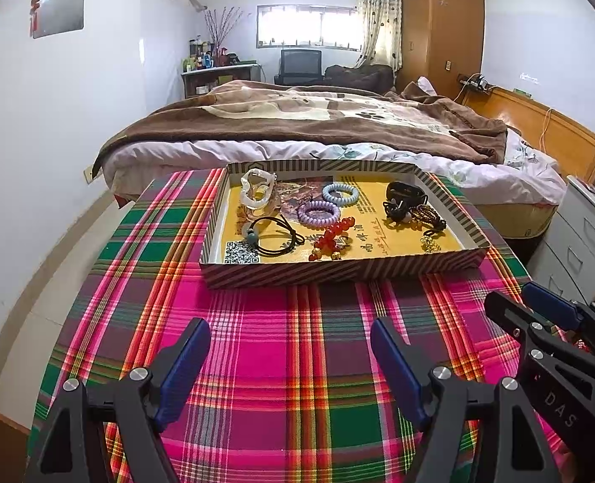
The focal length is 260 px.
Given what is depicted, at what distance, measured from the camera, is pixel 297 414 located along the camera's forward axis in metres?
0.15

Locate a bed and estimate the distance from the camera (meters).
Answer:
(316, 125), 0.835 meters

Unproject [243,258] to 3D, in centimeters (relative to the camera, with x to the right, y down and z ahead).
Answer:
(-5.7, 1.8, 26.9)

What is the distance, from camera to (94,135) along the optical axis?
109.6cm

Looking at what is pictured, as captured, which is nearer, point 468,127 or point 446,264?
point 446,264

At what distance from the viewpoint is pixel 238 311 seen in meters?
0.22

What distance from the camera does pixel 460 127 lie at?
1.16m

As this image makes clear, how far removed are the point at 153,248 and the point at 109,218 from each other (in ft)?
4.31

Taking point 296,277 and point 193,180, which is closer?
point 296,277

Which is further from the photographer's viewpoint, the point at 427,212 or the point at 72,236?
the point at 72,236

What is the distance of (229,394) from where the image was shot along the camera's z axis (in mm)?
162

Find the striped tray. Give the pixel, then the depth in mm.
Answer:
(337,270), 234 mm

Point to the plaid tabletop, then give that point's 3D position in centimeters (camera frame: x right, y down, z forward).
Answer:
[295,335], at (-0.1, 7.8, 20.5)

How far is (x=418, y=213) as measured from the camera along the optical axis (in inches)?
13.08

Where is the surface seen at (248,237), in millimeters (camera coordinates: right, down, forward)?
(-53, -4, 281)

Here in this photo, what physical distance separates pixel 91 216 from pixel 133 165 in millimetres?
846

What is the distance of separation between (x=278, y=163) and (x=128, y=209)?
4.265 feet

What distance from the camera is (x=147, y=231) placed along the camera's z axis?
1.012ft

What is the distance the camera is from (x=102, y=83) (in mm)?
1024

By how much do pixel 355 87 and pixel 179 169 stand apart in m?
2.04
